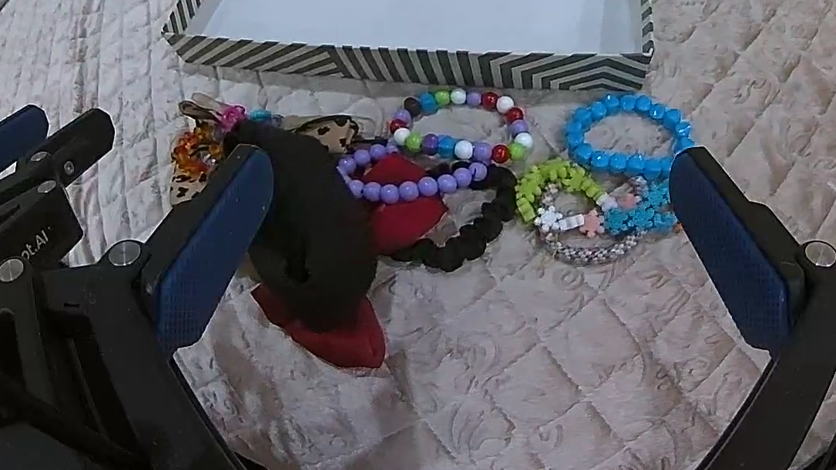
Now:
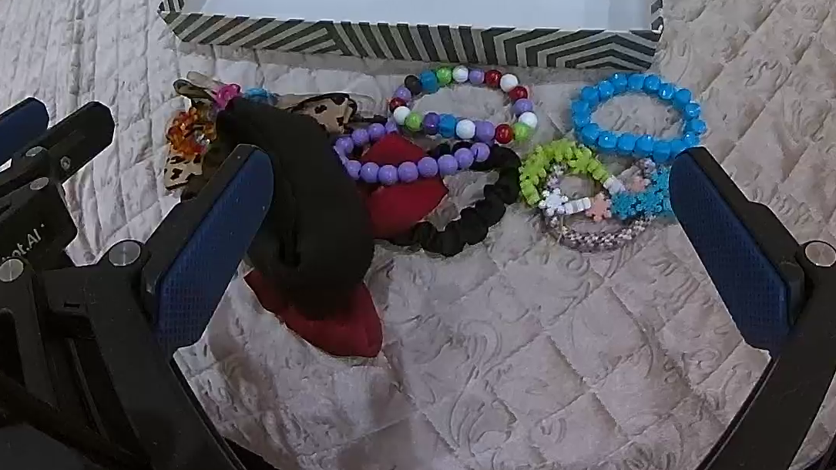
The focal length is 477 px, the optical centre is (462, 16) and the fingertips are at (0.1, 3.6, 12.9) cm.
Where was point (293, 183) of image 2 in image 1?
[299, 202]
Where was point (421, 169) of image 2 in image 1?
[422, 188]
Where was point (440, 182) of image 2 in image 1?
[439, 200]
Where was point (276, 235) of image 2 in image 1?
[284, 253]
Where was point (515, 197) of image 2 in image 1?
[511, 214]
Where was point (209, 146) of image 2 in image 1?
[215, 165]
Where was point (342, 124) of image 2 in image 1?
[344, 145]
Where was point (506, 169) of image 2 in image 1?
[503, 187]
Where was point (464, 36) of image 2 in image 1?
[461, 60]
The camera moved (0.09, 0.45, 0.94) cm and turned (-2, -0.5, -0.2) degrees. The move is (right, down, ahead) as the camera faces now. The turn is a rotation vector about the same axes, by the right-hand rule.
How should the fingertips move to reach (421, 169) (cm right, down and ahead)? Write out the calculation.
In image 1: (422, 188)
Lens distortion: small
With the camera's turn undone = (422, 188) rotated by (2, 0.5, 0.2) degrees = (426, 169)
Shift in x = 426 − 421 = 5 px, too small to triangulate
Depth ≈ 20.5 cm
Right of the camera ≈ -1.8 cm
Down from the camera ≈ 6.8 cm
From the fingertips = (right, down, depth) − fingertips = (-1.8, 6.8, 20.5) − (0.1, 3.6, 12.9) = (-1.9, 3.2, 7.6) cm
Between the fingers? no
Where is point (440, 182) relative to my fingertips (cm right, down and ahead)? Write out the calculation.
In image 1: (439, 200)
Lens distortion: small
With the camera's turn undone = (439, 200) rotated by (2, 0.5, 0.2) degrees = (443, 181)
Shift in x = 443 − 440 = 3 px, too small to triangulate
Depth ≈ 20.7 cm
Right of the camera ≈ -1.0 cm
Down from the camera ≈ 7.5 cm
From the fingertips = (right, down, depth) − fingertips = (-1.0, 7.5, 20.7) − (0.1, 3.6, 12.9) = (-1.1, 3.9, 7.8) cm
Between the fingers? no
